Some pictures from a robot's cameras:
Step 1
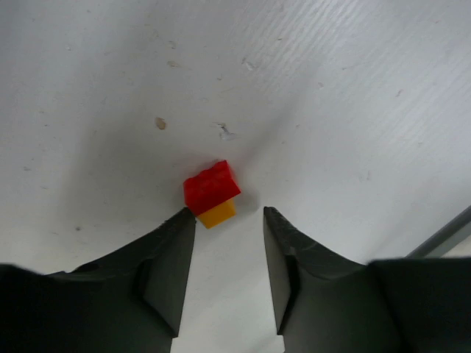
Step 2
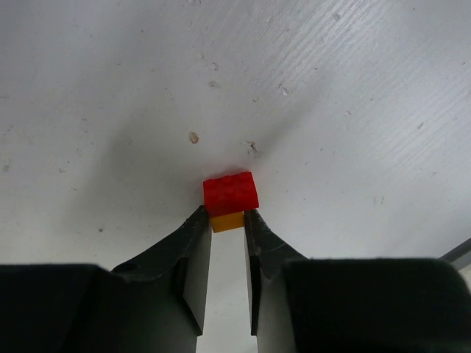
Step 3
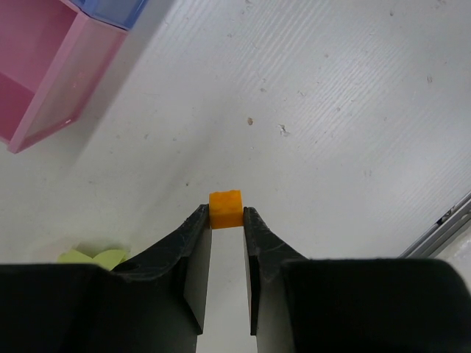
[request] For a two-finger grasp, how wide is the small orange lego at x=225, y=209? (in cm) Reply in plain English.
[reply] To fit around the small orange lego at x=225, y=209, the fingers should spread 1.6 centimeters.
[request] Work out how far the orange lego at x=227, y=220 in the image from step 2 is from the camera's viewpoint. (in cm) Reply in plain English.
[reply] The camera sees the orange lego at x=227, y=220 in the image from step 2 at a depth of 13.4 centimeters.
